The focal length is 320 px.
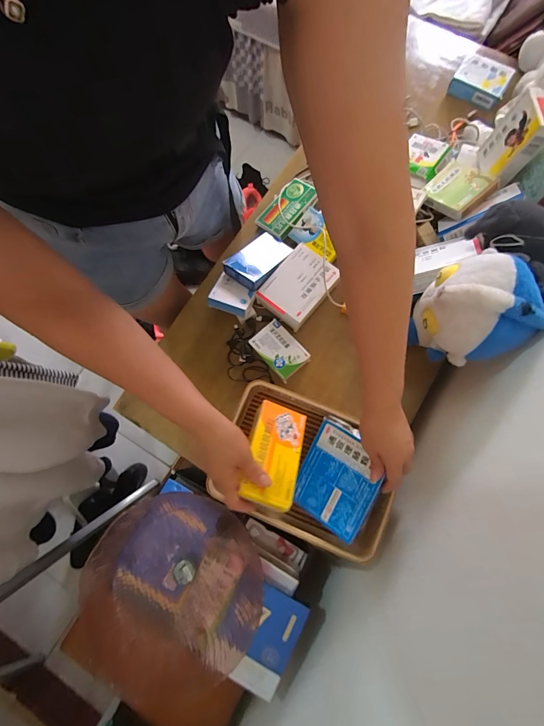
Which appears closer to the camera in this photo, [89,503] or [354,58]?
[354,58]

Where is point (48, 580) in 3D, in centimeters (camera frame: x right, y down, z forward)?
(-72.7, 70.6, 105.7)

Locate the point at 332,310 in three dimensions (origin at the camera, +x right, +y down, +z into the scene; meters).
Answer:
(0.119, -0.104, 0.639)

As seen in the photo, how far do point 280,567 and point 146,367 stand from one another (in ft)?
1.346

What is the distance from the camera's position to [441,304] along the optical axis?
0.450m

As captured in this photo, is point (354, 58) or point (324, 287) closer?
point (354, 58)

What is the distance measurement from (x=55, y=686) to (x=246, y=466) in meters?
1.125

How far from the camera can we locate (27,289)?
0.954ft

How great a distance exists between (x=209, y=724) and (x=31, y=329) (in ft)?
2.525

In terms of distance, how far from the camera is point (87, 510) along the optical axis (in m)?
1.030

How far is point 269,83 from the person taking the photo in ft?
3.778

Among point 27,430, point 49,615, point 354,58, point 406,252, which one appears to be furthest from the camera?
point 49,615

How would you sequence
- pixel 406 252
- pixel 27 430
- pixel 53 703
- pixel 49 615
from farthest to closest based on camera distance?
pixel 49 615 → pixel 53 703 → pixel 27 430 → pixel 406 252

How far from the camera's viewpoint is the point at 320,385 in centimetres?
62.2

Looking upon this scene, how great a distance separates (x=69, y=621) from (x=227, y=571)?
91.3cm

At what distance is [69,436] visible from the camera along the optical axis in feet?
1.967

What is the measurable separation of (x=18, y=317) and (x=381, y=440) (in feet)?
1.372

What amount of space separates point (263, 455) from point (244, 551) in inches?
7.36

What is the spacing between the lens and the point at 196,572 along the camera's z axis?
0.518 m

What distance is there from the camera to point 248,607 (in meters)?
0.484

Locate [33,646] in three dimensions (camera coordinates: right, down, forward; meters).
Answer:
(-0.716, 0.851, 0.974)

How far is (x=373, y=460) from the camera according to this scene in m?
0.443

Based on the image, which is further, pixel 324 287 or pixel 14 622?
pixel 14 622
